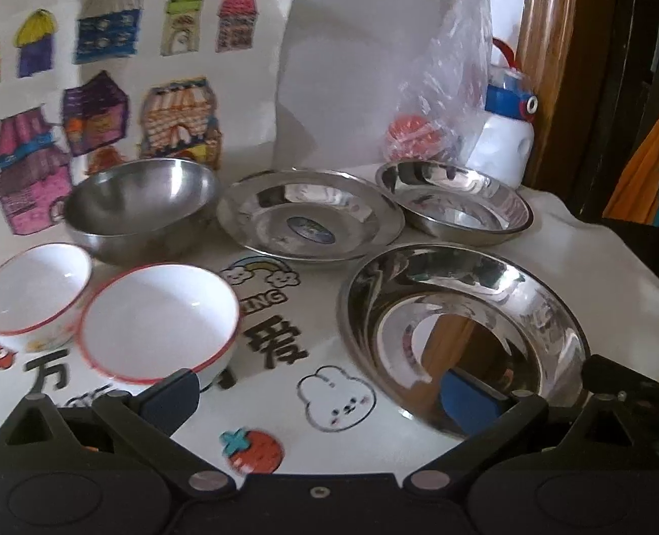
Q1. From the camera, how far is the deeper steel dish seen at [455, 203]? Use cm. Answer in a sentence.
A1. The deeper steel dish seen at [455, 203] appears at a camera distance of 37.7 centimetres.

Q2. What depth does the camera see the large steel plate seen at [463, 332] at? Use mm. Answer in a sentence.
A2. The large steel plate seen at [463, 332] is at a depth of 240 millimetres.

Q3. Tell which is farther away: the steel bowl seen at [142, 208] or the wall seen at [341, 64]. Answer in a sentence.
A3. Comparing the steel bowl seen at [142, 208] with the wall seen at [341, 64], the object at greater depth is the wall.

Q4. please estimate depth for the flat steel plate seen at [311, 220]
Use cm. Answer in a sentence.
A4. Seen from the camera, the flat steel plate seen at [311, 220] lies at a depth of 33.6 centimetres.

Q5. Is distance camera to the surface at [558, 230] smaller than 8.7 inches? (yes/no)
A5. No.

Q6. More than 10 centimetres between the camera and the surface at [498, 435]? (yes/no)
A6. No.

